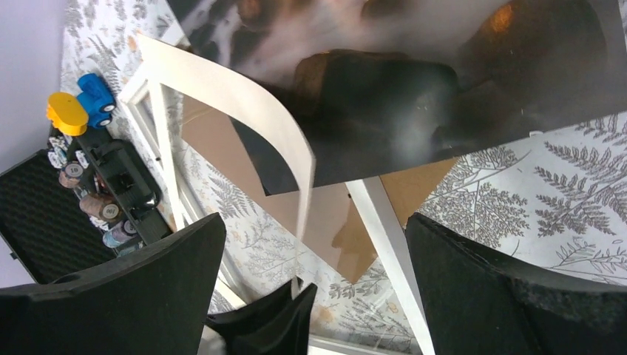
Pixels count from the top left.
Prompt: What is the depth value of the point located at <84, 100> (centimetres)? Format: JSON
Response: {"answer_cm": 51.2}

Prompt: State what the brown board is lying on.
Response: It is lying on a white cloth or covering printed with fern-like leaves.

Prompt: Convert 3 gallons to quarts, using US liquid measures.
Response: 3 US gallons equal 12 quarts.

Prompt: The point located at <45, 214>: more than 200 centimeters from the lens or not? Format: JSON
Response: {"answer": false}

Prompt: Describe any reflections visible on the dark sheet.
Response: The glossy dark sheet shows blurry, brownish reflections.

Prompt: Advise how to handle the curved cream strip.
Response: Grip gently and avoid bending it further.

